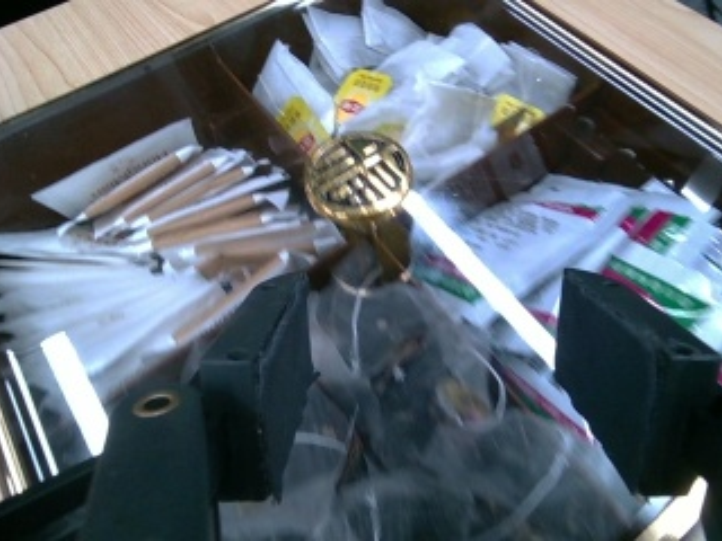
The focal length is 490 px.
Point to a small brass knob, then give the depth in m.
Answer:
(357,176), 0.149 m

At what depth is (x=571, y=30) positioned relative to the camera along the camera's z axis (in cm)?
20.7

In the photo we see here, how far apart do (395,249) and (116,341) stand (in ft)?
0.315

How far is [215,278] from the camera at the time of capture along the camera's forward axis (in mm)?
169

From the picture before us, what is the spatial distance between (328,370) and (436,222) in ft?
0.224

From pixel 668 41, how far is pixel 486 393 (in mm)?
274

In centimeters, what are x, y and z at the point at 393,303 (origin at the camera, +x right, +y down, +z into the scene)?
(1.1, 1.0, 15.6)

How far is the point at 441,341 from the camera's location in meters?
0.149

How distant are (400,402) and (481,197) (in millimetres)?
101

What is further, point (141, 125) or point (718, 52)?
point (718, 52)

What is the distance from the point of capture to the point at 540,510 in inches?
4.83

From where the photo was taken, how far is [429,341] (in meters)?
0.149

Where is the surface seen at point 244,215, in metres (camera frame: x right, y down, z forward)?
(-0.045, -0.022, 0.197)

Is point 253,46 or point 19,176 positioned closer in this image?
point 19,176

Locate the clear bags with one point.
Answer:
(411,449)

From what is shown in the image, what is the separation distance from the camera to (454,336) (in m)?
0.149

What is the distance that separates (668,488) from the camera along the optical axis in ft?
0.234

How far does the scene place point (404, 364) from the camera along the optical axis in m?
0.149

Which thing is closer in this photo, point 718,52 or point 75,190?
point 75,190
